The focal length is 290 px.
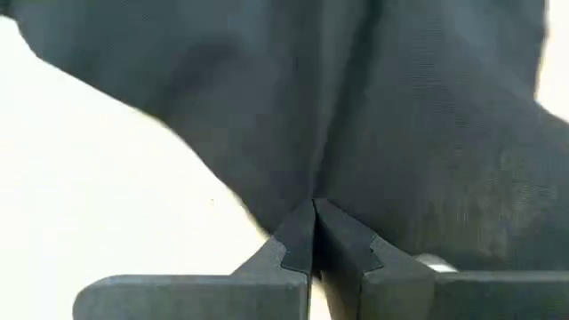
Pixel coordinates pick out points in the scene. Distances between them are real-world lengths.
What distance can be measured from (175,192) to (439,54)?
0.121 m

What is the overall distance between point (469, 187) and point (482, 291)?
0.092 m

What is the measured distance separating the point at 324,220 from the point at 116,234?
0.274 ft

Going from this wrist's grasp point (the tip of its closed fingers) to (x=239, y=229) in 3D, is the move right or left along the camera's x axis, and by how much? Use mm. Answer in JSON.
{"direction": "left", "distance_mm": 29}

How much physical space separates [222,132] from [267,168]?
0.023 metres

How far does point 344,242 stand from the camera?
70mm

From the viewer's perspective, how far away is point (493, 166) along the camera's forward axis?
113mm

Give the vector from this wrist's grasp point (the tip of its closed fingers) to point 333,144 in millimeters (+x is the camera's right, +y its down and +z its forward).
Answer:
(9, -26, 6)

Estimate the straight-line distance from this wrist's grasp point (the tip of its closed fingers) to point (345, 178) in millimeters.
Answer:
19

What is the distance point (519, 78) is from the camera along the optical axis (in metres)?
0.121

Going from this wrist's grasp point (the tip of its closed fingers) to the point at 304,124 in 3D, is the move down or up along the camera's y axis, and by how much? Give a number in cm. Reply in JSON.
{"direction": "up", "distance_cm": 3.5}

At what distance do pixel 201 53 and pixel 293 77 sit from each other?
3.8 centimetres

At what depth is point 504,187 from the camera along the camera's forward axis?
0.112 m

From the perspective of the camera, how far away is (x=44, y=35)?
0.386 feet

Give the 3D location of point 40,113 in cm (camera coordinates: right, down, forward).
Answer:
(-10.0, -2.0, 11.6)

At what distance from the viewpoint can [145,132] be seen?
0.116 meters

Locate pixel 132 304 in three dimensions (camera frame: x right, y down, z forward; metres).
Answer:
(-0.019, 0.017, 0.035)

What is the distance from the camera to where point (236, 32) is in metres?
0.116

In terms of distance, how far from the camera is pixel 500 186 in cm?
11.2

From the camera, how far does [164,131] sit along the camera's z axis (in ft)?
0.380

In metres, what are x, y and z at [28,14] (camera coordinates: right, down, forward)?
(-0.107, -0.061, 0.118)

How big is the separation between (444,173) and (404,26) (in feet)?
0.206
